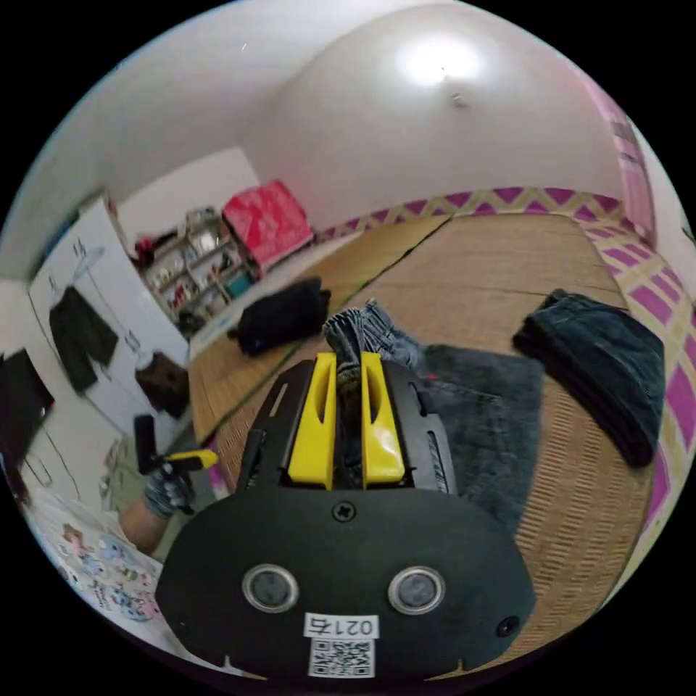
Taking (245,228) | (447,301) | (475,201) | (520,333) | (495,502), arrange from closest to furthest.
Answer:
(495,502), (520,333), (447,301), (475,201), (245,228)

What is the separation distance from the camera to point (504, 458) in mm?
194

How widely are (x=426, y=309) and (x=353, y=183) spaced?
2001 mm

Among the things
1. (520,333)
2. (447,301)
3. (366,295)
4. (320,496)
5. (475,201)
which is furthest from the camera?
(475,201)

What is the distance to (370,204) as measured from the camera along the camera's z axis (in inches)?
69.26

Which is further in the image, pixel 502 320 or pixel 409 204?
pixel 409 204

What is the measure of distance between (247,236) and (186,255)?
2.858 feet

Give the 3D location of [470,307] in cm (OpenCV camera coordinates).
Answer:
(29.3, -11.0, 44.5)

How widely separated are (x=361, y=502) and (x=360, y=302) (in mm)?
657

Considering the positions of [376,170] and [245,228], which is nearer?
[376,170]

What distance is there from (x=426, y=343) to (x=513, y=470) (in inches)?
11.51

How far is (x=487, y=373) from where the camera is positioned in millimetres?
284

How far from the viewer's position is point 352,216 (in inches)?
78.11

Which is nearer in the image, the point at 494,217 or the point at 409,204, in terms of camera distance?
the point at 494,217

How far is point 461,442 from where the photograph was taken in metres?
0.238

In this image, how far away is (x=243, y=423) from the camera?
45.3 cm

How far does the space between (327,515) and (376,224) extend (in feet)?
7.582

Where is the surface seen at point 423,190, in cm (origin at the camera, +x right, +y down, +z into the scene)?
(61.5, -137.5, 134.7)

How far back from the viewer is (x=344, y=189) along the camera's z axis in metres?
1.789

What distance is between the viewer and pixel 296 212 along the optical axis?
7.560 ft

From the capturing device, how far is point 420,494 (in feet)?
0.153

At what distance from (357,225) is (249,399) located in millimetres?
2197

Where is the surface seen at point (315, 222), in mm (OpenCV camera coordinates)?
(-456, -1709, 2347)
